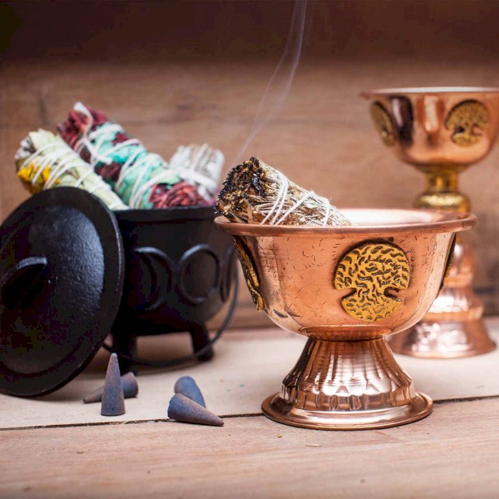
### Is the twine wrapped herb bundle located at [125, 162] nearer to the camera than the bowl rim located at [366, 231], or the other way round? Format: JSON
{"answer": "bowl rim"}

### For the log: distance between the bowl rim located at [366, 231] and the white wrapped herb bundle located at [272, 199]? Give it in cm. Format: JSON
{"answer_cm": 4}

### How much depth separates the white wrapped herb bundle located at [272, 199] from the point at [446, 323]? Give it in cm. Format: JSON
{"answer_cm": 14}

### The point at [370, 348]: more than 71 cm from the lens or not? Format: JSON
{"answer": false}

